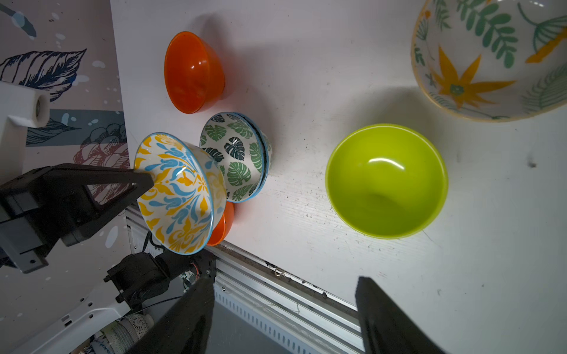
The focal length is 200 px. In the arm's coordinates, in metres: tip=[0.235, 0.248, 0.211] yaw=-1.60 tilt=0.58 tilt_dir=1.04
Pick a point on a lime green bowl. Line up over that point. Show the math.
Lime green bowl: pixel (386, 181)
Spot straight below the gripper: (356, 194)
Error right in the image ≈ 0.030 m
Error up in the image ≈ 0.016 m
Image right, in the arm's axes = (cos(yaw), sin(yaw)) = (cos(-1.60), sin(-1.60)) = (-0.029, -1.000)
Image up, in the arm's axes = (-sin(yaw), cos(yaw)) = (1.000, -0.029)
Move = error right · image right + error up · image up = 0.030 · (-0.029, -1.000) + 0.016 · (1.000, -0.029) = (0.015, -0.030) m
Target = tip + move = (0.235, 0.248) + (0.015, -0.030) = (0.250, 0.218) m
Length of the move = √(0.015² + (-0.030)²) = 0.034 m
Already lined up (within 0.02 m)? 0.034 ≥ 0.02, so no
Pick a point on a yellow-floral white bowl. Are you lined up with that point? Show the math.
Yellow-floral white bowl: pixel (490, 55)
Spot straight below the gripper: (356, 194)
Error right in the image ≈ 0.106 m
Error up in the image ≈ 0.136 m
Image right, in the arm's axes = (cos(yaw), sin(yaw)) = (cos(-1.60), sin(-1.60)) = (-0.029, -1.000)
Image up, in the arm's axes = (-sin(yaw), cos(yaw)) = (1.000, -0.029)
Move = error right · image right + error up · image up = 0.106 · (-0.029, -1.000) + 0.136 · (1.000, -0.029) = (0.133, -0.110) m
Target = tip + move = (0.235, 0.248) + (0.133, -0.110) = (0.368, 0.138) m
Length of the move = √(0.133² + (-0.110)²) = 0.173 m
Lined up (within 0.02 m)? 0.173 ≥ 0.02, so no
